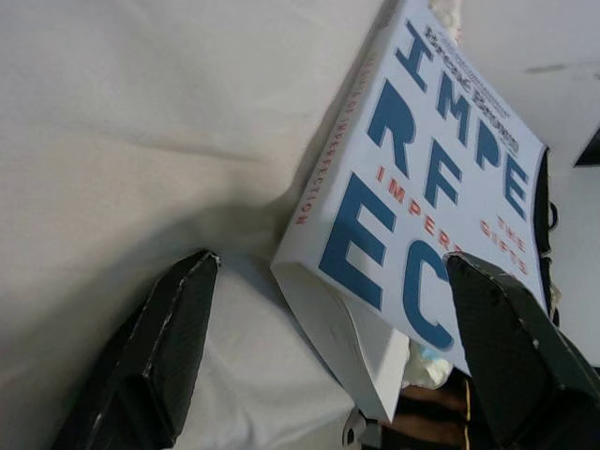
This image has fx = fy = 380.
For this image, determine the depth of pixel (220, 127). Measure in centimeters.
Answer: approx. 10.3cm
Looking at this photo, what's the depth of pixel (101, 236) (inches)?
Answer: approx. 3.3in
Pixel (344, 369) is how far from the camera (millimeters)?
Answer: approx. 136mm
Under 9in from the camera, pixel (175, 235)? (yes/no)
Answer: yes
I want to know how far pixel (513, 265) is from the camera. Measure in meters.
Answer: approx. 0.182m
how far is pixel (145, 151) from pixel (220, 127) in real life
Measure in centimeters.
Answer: approx. 2.1cm
